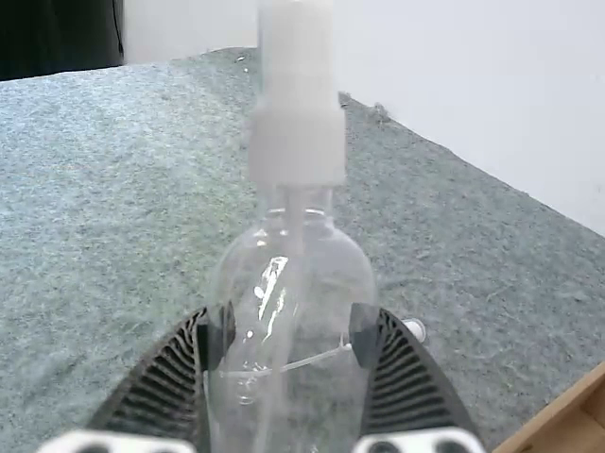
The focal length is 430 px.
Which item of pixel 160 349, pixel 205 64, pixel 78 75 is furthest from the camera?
pixel 205 64

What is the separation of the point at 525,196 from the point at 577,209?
52 millimetres

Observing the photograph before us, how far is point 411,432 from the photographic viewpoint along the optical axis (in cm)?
8.3

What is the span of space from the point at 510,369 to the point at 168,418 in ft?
0.893

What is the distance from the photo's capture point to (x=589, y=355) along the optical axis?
1.031ft

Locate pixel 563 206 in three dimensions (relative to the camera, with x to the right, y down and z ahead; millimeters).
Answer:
(272, -23, 462)

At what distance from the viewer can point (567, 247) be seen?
1.371 ft

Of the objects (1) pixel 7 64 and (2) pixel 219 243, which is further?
(1) pixel 7 64

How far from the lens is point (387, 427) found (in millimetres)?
85

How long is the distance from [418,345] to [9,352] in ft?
0.803

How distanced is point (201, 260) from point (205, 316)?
0.701 ft

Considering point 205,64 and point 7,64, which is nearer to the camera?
point 205,64

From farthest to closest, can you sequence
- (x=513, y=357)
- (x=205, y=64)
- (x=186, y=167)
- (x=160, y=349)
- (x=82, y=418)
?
1. (x=205, y=64)
2. (x=186, y=167)
3. (x=513, y=357)
4. (x=82, y=418)
5. (x=160, y=349)

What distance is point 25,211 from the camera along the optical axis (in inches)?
12.96

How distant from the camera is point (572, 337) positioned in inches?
12.81

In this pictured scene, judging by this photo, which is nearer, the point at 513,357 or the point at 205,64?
the point at 513,357

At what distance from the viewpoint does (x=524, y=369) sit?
29.4cm

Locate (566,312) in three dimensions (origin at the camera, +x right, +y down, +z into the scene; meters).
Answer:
(0.206, 0.069, 0.345)

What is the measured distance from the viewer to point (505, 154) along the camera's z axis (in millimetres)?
492

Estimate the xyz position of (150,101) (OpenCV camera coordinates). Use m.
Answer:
(-0.190, -0.150, 0.507)

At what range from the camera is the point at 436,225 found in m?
0.410

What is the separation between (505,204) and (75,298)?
1.350ft

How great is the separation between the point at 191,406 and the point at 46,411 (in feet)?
0.606
